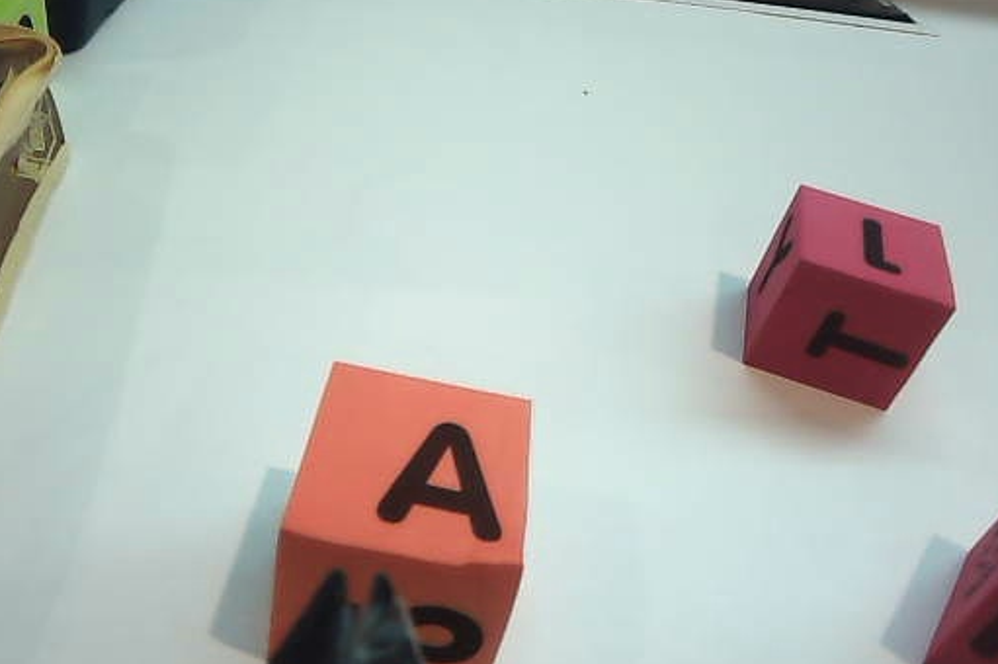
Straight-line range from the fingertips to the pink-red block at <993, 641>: 7.8 in.
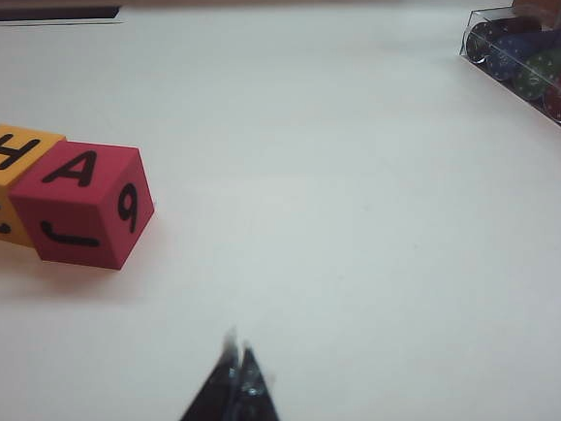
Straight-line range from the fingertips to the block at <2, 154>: 9.0 in.
